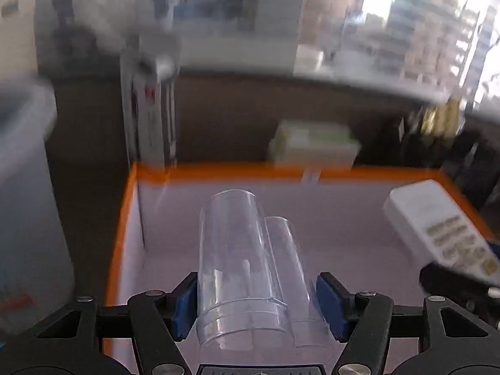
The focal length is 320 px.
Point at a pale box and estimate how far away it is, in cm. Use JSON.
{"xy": [312, 146], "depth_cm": 36.2}
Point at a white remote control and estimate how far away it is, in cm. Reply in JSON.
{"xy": [444, 232], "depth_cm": 15.7}
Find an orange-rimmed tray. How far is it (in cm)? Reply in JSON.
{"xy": [121, 249], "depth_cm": 17.8}
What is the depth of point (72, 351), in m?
0.061
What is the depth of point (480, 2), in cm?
29.6
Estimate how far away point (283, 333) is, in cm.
10.1
